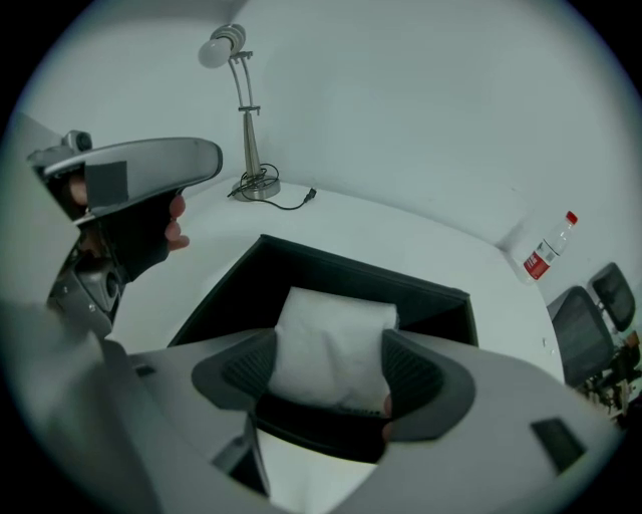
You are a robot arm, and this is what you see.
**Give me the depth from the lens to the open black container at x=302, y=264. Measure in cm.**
13.6 centimetres.

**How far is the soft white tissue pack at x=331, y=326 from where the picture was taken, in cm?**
9.0 centimetres.

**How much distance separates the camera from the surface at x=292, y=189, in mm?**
463 millimetres.

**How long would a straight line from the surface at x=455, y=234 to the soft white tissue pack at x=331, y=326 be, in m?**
0.443 metres.

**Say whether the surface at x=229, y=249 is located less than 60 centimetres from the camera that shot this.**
Yes.

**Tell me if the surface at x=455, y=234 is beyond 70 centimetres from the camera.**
No.

